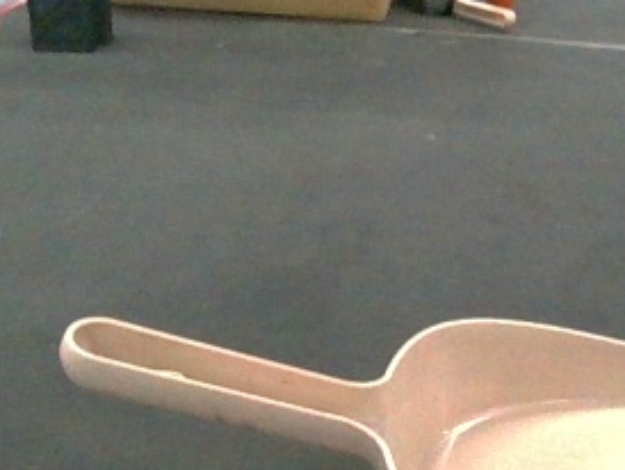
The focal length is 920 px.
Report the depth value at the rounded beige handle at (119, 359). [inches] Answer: 14.4 in
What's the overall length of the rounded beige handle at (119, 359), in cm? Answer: 12.2 cm
